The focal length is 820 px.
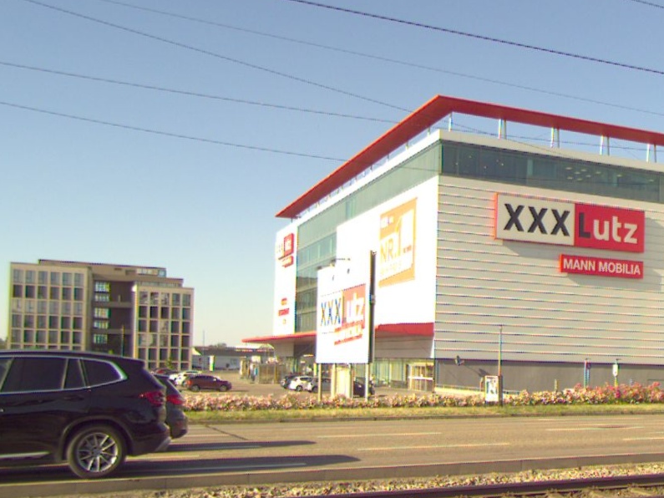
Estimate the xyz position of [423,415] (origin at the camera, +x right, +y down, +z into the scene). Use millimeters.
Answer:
(2543, 4481, 22727)

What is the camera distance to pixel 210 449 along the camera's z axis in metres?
13.6

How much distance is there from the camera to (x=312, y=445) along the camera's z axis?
557 inches

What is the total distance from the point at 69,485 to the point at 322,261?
95.2ft

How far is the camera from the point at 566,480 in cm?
1046

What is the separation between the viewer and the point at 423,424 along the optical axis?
61.6 feet

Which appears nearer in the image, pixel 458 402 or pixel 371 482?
pixel 371 482

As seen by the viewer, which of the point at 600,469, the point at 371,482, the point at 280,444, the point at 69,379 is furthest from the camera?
the point at 280,444

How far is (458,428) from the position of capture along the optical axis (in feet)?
57.8

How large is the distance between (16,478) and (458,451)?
247 inches

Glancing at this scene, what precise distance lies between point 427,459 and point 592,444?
4.06 m

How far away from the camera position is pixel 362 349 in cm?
3201

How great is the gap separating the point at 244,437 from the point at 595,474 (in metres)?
7.31

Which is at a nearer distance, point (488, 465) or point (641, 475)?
point (641, 475)

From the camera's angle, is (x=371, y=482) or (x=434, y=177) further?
(x=434, y=177)

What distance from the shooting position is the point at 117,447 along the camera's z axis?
11.4 metres

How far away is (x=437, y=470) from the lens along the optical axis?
11163 millimetres

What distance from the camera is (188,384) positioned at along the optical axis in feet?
38.8

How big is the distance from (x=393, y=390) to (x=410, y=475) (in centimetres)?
2142

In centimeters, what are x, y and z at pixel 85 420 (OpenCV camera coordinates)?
(-317, 217, 1123)

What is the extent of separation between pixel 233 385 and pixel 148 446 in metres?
19.8

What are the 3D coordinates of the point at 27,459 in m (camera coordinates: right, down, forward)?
(-4.32, 2.92, 12.44)

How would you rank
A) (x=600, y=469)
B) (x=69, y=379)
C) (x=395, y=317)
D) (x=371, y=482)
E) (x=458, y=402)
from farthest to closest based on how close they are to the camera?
(x=395, y=317) → (x=458, y=402) → (x=69, y=379) → (x=600, y=469) → (x=371, y=482)
